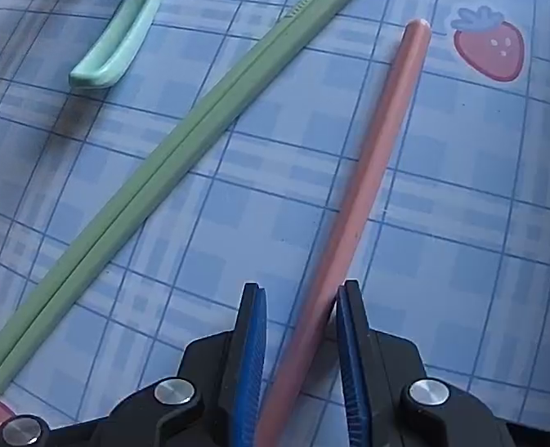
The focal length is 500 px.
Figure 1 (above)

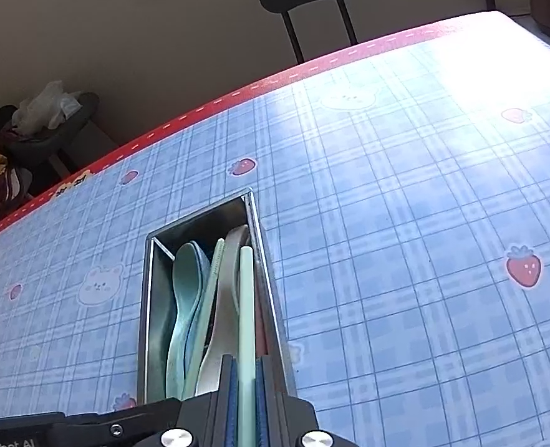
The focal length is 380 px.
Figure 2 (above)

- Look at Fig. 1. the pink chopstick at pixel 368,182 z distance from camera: 5.5 inches
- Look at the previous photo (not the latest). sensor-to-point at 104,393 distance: 5.5 inches
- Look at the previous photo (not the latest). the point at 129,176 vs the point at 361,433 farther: The point at 129,176
